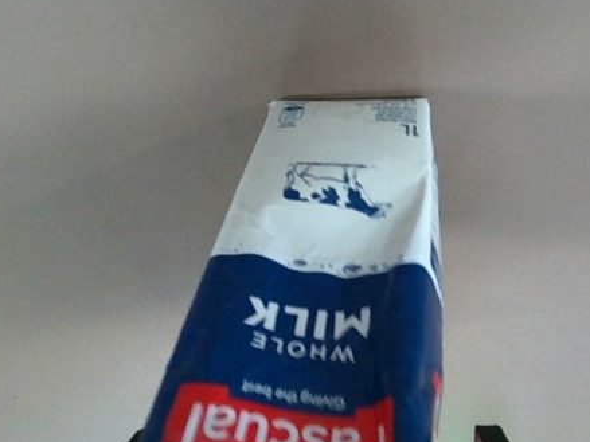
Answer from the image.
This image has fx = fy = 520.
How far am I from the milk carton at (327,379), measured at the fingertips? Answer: The milk carton at (327,379) is 0.042 meters away.
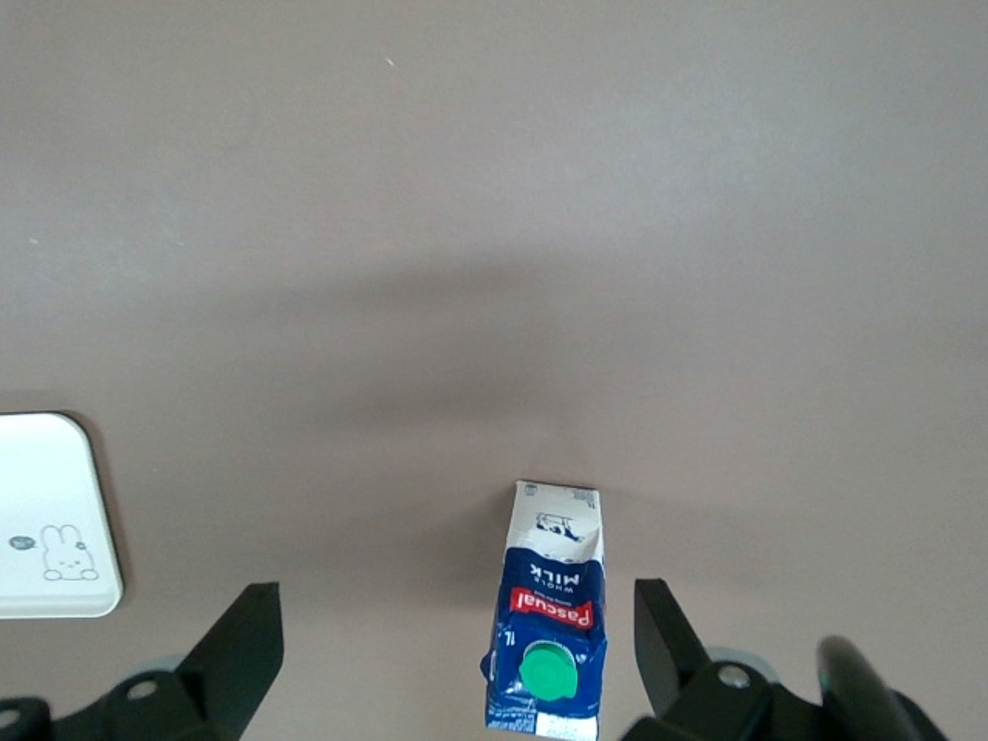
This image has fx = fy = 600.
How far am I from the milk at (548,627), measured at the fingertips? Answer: The milk at (548,627) is 0.236 meters away.
